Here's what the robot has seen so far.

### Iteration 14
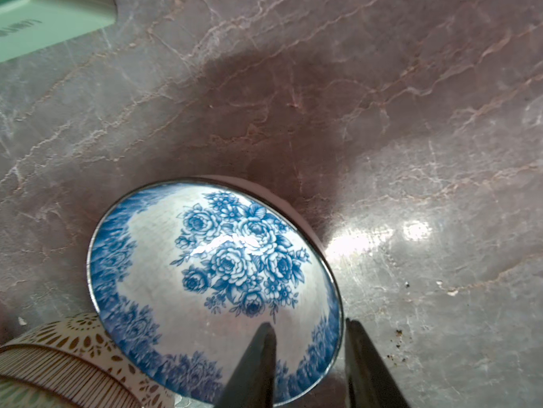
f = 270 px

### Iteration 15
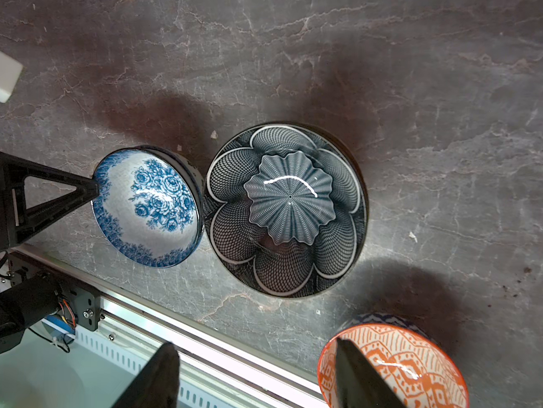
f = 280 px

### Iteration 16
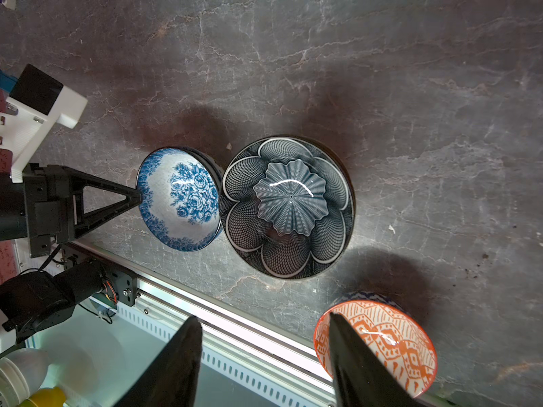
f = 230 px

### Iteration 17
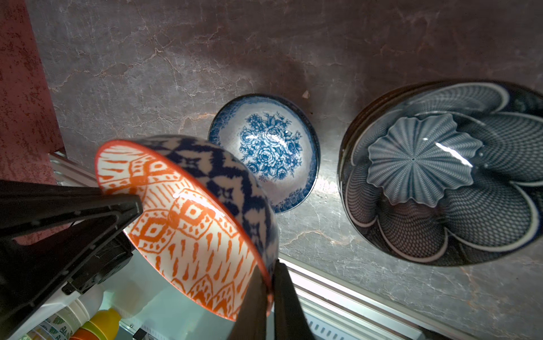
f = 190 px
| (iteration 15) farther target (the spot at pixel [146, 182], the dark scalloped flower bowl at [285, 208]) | The spot at pixel [146, 182] |
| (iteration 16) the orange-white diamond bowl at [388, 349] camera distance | 0.29 meters |
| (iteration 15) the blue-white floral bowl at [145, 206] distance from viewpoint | 0.29 meters |
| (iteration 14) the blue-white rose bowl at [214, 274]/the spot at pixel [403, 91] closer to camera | The spot at pixel [403, 91] |
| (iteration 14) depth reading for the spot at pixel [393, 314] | 0.17 meters |
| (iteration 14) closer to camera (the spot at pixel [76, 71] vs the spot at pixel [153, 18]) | The spot at pixel [153, 18] |
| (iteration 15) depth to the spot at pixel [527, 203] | 0.24 meters |
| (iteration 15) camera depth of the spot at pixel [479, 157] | 0.24 meters |
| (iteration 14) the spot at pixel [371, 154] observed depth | 0.14 meters |
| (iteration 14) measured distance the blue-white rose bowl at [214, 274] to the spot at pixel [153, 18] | 0.14 meters |
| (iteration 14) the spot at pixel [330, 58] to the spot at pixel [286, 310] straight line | 0.13 meters |
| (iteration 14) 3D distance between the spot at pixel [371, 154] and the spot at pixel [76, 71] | 0.17 meters |
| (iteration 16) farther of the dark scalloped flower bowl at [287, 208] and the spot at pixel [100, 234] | The spot at pixel [100, 234] |
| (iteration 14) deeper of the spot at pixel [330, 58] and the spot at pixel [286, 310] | The spot at pixel [286, 310] |
